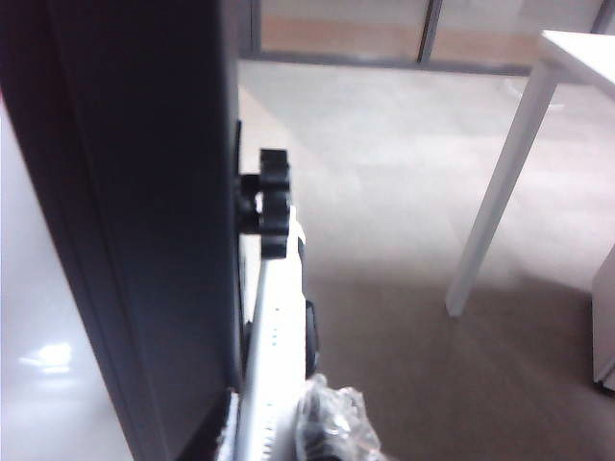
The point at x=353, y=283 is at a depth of 4.5 feet.
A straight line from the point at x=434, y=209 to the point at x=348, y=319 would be 2.2 feet long.
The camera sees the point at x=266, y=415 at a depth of 0.3 feet.
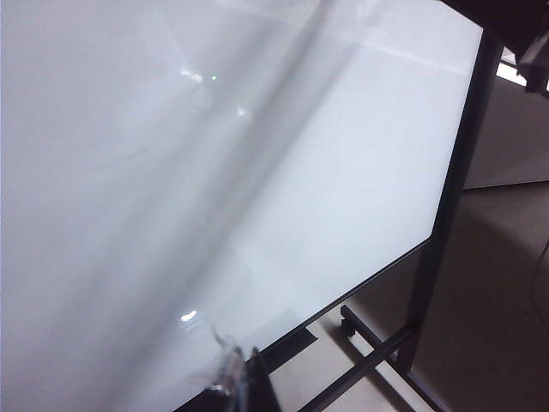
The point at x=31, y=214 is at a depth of 1.0 feet.
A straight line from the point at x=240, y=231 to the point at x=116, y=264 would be 0.4 feet long.
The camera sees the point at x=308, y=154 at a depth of 1.4 feet.
